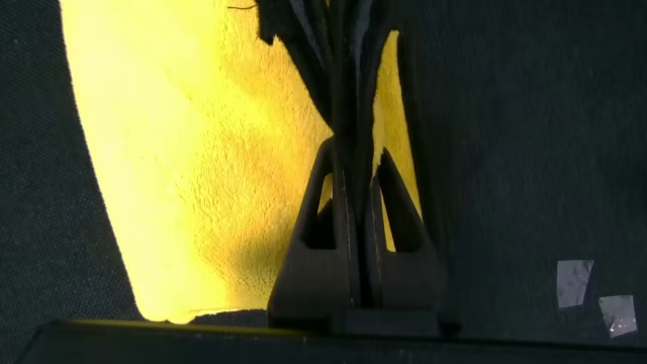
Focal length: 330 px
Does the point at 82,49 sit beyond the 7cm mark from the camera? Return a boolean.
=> true
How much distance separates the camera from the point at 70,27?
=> ~15.9cm
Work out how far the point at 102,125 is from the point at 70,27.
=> ~4.9cm
